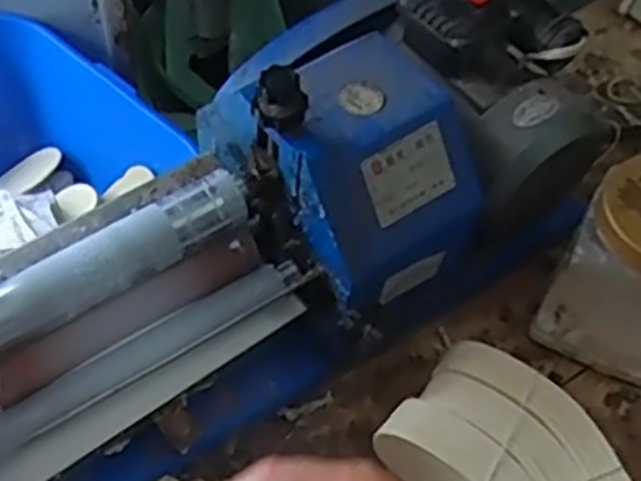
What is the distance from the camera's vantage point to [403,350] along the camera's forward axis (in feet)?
2.742

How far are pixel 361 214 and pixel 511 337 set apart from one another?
24.8 centimetres

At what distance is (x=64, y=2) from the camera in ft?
3.892

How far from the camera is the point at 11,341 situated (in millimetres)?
614

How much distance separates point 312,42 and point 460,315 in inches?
11.69

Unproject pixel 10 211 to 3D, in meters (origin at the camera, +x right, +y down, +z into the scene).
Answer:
(-0.390, -0.038, 1.058)

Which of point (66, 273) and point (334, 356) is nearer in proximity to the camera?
point (66, 273)

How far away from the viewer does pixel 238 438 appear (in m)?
0.765

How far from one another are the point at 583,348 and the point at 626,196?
160mm

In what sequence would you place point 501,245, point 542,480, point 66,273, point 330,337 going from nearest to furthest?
1. point 66,273
2. point 542,480
3. point 330,337
4. point 501,245

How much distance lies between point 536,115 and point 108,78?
0.618 meters

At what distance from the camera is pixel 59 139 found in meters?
1.230

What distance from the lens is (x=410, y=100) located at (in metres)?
0.721

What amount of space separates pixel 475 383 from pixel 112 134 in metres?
0.688

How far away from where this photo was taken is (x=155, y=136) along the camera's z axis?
1.149m

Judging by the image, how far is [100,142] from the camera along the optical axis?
1.219m

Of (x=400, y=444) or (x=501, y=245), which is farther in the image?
(x=501, y=245)

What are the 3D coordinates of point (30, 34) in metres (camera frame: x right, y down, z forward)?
(-0.388, -0.275, 1.149)

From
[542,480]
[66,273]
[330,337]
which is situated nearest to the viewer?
[66,273]

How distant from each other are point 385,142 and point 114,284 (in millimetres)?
238

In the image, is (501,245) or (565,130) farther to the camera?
(501,245)

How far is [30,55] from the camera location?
116.7cm

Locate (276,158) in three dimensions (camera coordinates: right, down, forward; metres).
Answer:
(-0.035, -0.063, 0.690)
